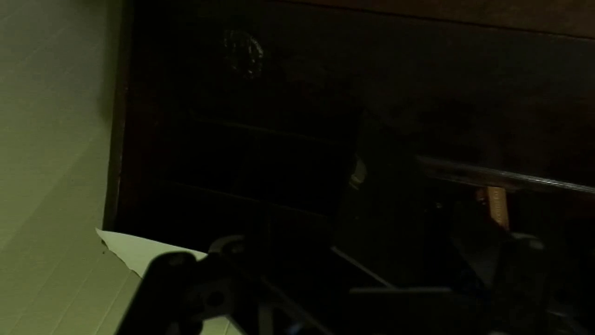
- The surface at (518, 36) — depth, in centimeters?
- 36 centimeters.
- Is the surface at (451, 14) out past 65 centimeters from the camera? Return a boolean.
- False
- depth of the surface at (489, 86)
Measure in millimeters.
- 414 millimeters.
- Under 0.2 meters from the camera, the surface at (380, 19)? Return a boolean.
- False
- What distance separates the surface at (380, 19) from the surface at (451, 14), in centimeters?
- 7 centimeters.
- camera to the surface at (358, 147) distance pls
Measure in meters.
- 0.44 meters.
